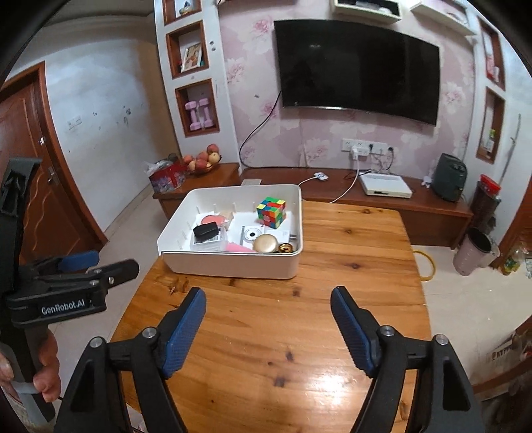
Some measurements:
### Planning a pinch grasp on the colour cube near (272, 212): how wide is it? Tell me briefly.
74 mm wide.

### Tell me how far into the scene the wooden table near (286, 326) sits, measured from the camera. Tell me briefly.
Close to 340 mm.

### How far is the black adapter near (206, 231) from me, looking through this camera? Tell me briefly.
Roughly 462 mm.

